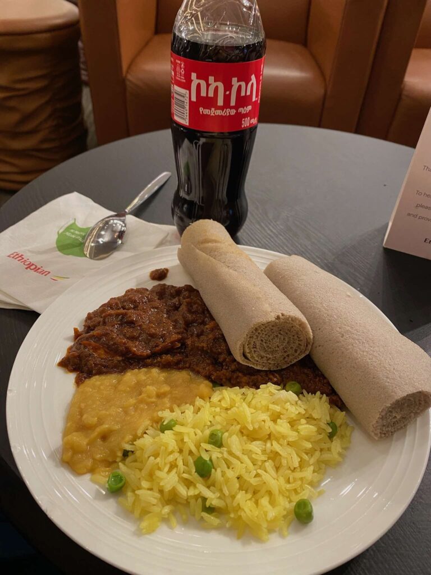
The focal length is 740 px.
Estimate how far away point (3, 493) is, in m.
0.426
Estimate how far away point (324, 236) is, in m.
0.590
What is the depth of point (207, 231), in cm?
50.9
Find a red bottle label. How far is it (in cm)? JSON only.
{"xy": [215, 94], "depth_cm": 48.1}
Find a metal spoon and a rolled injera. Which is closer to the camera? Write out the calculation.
Metal spoon: pixel (116, 224), depth: about 57.2 cm
Rolled injera: pixel (243, 300), depth: about 45.9 cm
Depths: 45.9 < 57.2
Answer: rolled injera
